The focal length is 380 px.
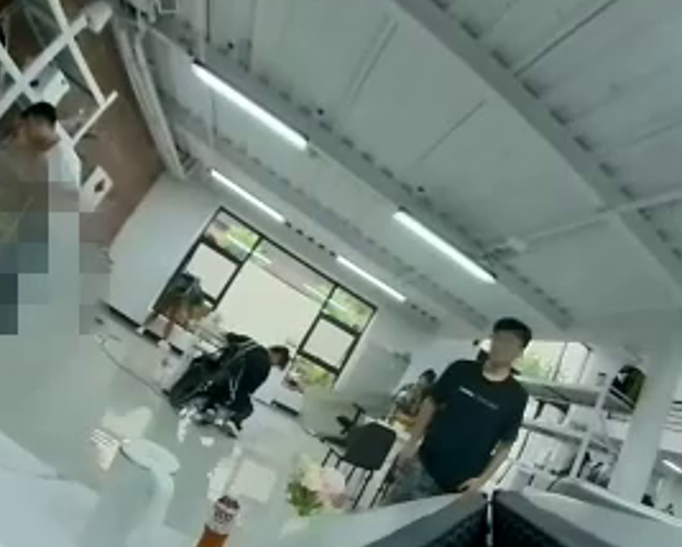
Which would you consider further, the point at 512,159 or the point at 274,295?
the point at 274,295

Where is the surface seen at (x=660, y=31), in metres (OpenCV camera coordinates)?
(1.309, -1.153, 1.193)

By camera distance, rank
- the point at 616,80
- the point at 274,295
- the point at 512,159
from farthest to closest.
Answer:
the point at 274,295 > the point at 512,159 > the point at 616,80

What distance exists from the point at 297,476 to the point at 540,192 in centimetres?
258.5

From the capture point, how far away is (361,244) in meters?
5.545

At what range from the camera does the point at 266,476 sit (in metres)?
3.226

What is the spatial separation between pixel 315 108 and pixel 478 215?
1786 millimetres

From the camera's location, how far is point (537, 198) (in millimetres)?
2718

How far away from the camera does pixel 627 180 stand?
199.0 centimetres

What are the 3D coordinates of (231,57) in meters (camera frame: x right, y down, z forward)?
(-1.109, -1.964, 3.577)

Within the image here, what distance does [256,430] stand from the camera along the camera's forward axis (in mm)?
4577

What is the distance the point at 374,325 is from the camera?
5844mm

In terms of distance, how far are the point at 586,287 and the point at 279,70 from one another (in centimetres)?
353.3

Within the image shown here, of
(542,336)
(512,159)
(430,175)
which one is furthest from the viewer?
(542,336)

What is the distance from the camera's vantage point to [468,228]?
12.327 ft

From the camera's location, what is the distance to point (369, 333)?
580.2cm

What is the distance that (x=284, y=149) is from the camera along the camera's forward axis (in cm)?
470.7

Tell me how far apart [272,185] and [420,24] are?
12.666 ft

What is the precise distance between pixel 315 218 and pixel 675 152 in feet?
14.633

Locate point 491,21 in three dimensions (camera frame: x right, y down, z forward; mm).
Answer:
(697, -1363, 1778)

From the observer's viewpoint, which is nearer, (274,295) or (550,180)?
(550,180)

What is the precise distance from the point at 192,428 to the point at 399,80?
10.927 feet

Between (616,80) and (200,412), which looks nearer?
(616,80)
